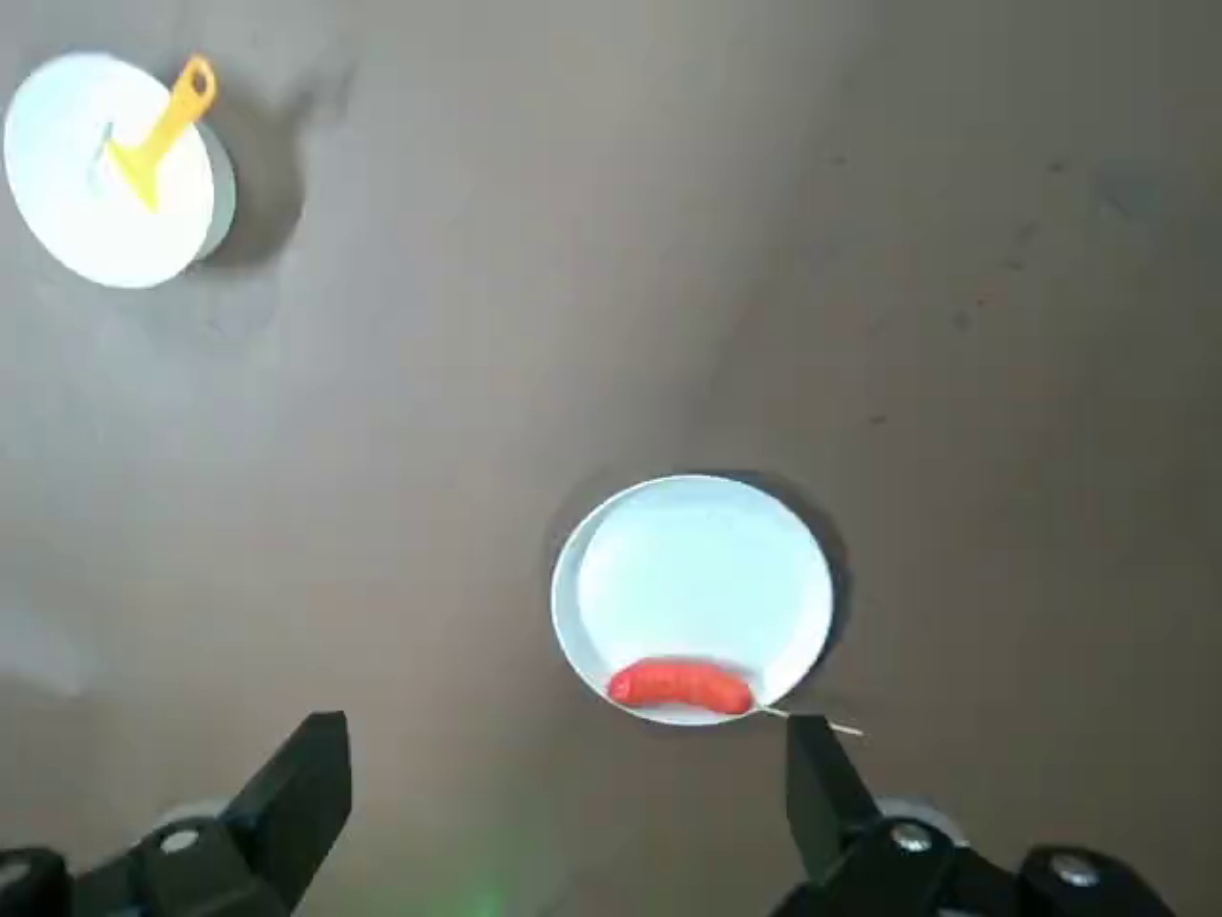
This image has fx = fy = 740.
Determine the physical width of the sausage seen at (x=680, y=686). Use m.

About 0.030 metres

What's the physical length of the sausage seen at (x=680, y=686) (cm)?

About 9.4 centimetres

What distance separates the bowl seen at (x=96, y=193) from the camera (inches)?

About 17.4 inches

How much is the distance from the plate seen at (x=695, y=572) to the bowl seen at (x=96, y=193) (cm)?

About 44.0 centimetres

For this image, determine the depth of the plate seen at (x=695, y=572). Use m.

About 0.496 metres

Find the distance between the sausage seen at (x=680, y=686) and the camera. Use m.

About 0.495 metres

